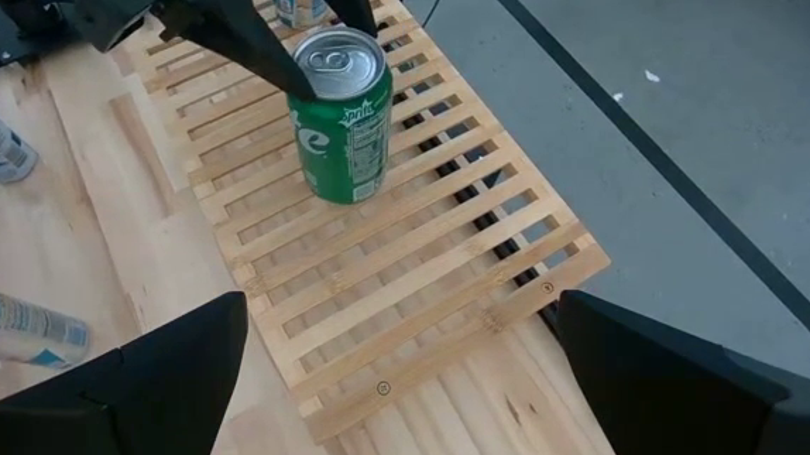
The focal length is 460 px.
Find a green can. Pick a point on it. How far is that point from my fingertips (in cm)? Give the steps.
Where the fingertips would meet: at (410, 307), depth ≈ 10.9 cm
Green can: at (339, 113), depth ≈ 26.3 cm
Forward = object depth - fingertip depth = 26.3 - 10.9 = 15.4 cm
Right of the fingertips ≈ -2.5 cm
Down from the fingertips ≈ -8.4 cm
Distance = √(forward² + right² + down²) = √(15.4² + (-2.5)² + (-8.4)²) = 17.7 cm
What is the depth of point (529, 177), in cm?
37.7
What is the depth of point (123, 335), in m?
0.492
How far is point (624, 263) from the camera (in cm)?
137.3
